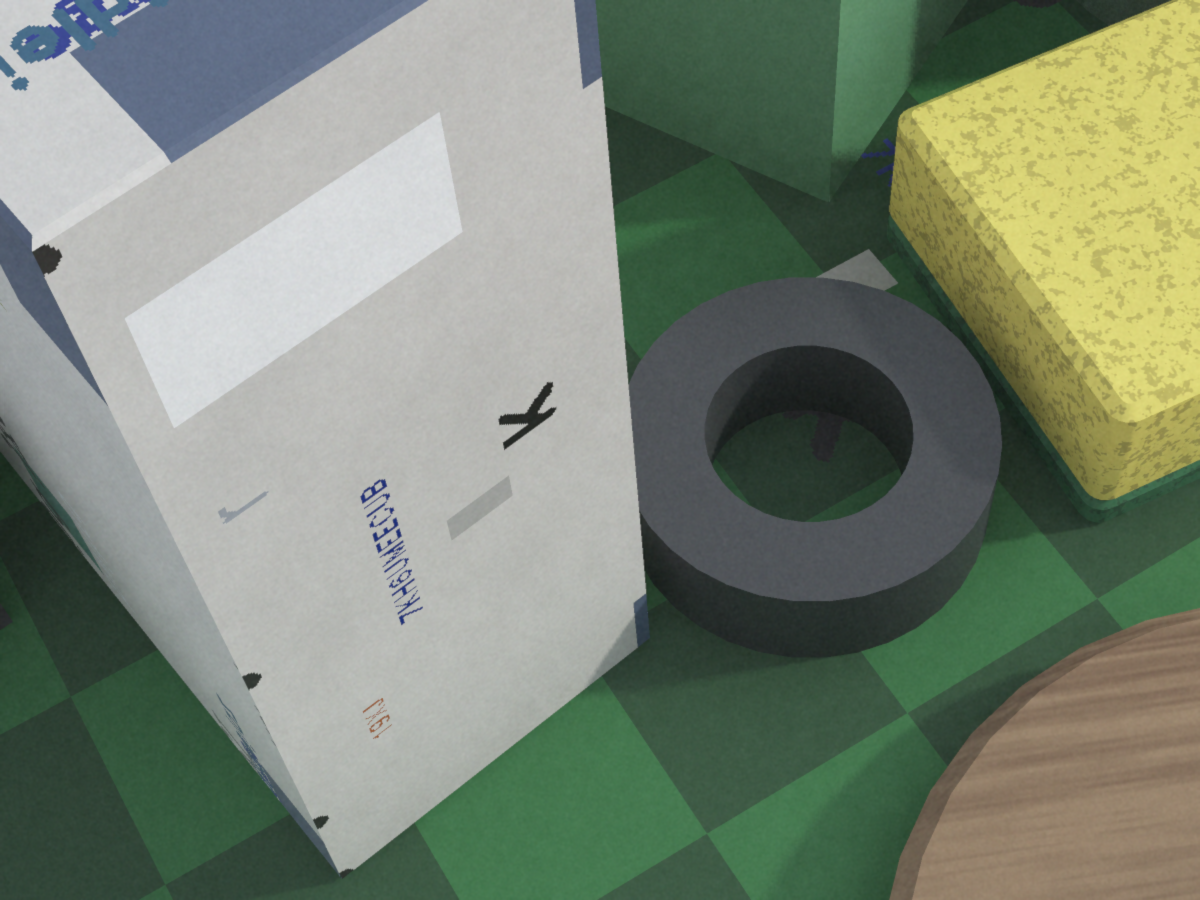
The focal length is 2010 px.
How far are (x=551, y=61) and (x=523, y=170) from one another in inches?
0.53

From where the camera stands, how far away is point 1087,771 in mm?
283

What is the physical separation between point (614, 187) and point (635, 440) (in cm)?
6.8

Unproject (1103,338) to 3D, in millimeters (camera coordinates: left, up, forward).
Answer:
(-75, 17, 299)

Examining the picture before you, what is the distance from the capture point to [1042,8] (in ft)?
1.237

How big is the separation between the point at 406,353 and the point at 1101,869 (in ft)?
0.420

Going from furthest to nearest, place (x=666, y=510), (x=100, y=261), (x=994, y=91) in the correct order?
(x=994, y=91), (x=666, y=510), (x=100, y=261)

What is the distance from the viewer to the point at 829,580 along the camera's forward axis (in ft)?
0.970

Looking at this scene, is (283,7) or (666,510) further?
(666,510)

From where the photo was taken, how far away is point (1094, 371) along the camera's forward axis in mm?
297

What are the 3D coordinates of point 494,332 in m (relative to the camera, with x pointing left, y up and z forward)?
(0.012, 0.013, 0.222)

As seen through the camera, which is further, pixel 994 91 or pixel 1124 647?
pixel 994 91

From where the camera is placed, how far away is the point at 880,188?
357 mm

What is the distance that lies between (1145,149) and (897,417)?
5.7 cm

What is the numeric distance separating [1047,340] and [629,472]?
75 millimetres

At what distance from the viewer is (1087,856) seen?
277 millimetres

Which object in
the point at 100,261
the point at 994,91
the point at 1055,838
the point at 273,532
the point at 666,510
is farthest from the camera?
the point at 994,91

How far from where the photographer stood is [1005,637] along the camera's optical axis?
12.21 inches

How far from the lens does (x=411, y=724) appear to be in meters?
0.276

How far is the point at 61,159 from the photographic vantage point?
0.557 ft

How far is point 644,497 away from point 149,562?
8.7cm

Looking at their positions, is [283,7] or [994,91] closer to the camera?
[283,7]

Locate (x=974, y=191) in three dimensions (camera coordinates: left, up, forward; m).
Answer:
(-0.058, 0.040, 0.314)
